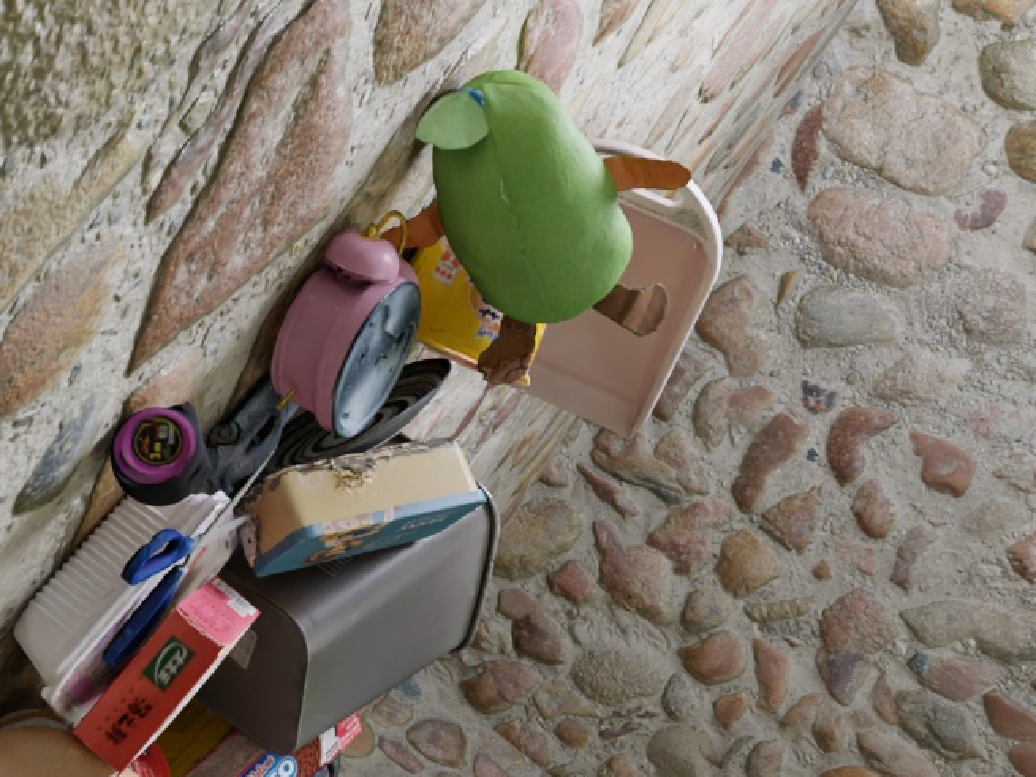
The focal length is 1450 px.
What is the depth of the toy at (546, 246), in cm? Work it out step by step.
Edge pixels: (512, 69), (512, 384)
Actual size parallel to the image plane: about 22.2 cm
Size in the image = 384 - 69 = 315 px
Depth = focal length * actual size / size in the image = 1450 * 22.2 / 315 = 102.2 cm
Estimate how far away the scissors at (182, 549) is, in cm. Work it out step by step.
Edge pixels: (259, 461), (113, 671)
Actual size parallel to the image plane: about 16.0 cm
Size in the image = sqrt((259 - 113)^2 + (671 - 461)^2) = 256 px
Depth = focal length * actual size / size in the image = 1450 * 16.0 / 256 = 90.6 cm
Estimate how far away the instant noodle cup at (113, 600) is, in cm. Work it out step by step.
Edge pixels: (228, 497), (42, 696)
Actual size parallel to the image plane: about 18.3 cm
Size in the image = sqrt((228 - 42)^2 + (696 - 497)^2) = 272 px
Depth = focal length * actual size / size in the image = 1450 * 18.3 / 272 = 97.6 cm
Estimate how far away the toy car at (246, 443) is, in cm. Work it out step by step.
Edge pixels: (292, 404), (207, 489)
Actual size parallel to the image plane: about 8.7 cm
Size in the image = sqrt((292 - 207)^2 + (489 - 404)^2) = 120 px
Depth = focal length * actual size / size in the image = 1450 * 8.7 / 120 = 105.1 cm
